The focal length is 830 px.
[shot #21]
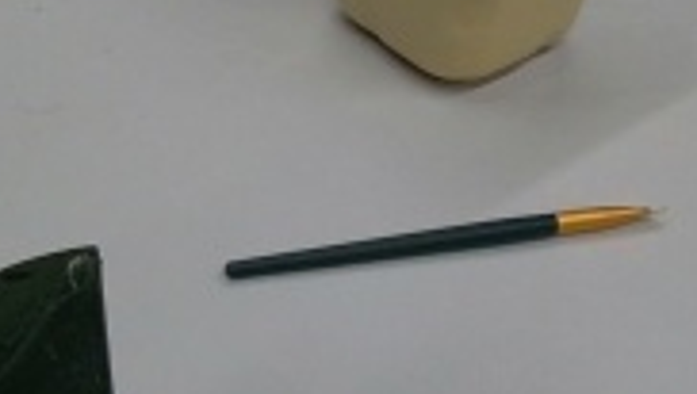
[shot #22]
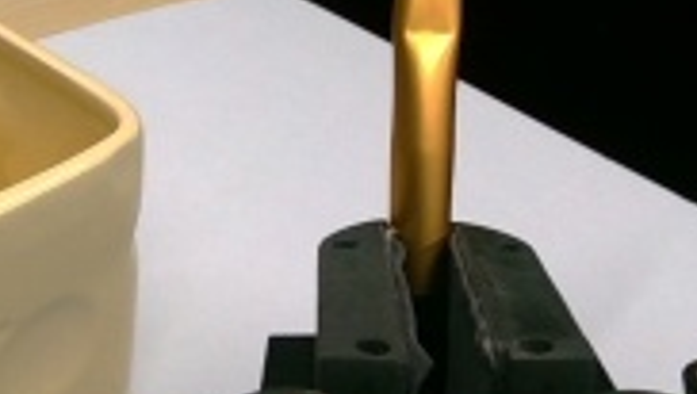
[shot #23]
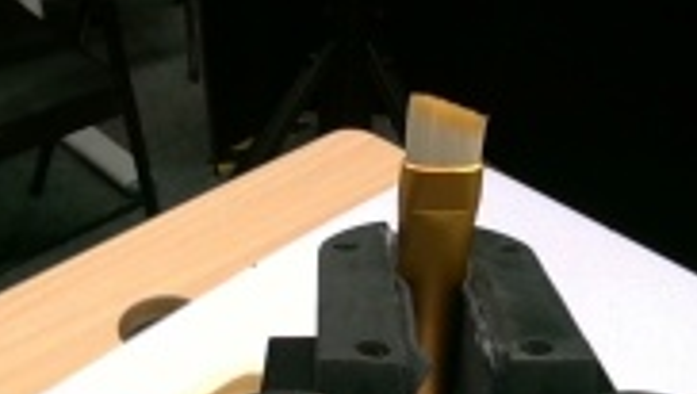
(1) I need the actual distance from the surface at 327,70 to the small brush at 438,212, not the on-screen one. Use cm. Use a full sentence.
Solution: A string stretched from the surface at 327,70 to the small brush at 438,212 would measure 132.9 cm.
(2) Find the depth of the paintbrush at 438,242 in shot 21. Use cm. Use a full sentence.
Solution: The distance from the camera to the paintbrush at 438,242 in shot 21 is 26.5 cm.
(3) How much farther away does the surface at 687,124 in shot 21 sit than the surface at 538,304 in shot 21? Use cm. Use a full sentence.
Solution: Along the optical axis, the surface at 687,124 in shot 21 is offset behind the surface at 538,304 in shot 21 by 7.5 cm.
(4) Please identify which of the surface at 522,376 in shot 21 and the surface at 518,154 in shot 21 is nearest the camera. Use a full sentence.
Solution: Looking at the surface at 522,376 in shot 21 and the surface at 518,154 in shot 21, the camera sits closer to the surface at 522,376 in shot 21.
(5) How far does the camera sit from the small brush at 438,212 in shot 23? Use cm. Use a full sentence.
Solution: The range from the camera to the small brush at 438,212 in shot 23 is 9.9 cm.
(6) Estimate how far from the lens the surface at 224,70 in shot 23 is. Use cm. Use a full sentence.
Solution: The surface at 224,70 in shot 23 sits 145.1 cm from the camera.
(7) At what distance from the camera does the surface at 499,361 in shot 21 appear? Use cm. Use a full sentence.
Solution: Relative to the camera, the surface at 499,361 in shot 21 sits at a depth of 23.7 cm.
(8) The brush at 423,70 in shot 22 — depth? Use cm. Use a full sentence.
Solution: Looking through the camera, the brush at 423,70 in shot 22 is about 10.1 cm away.
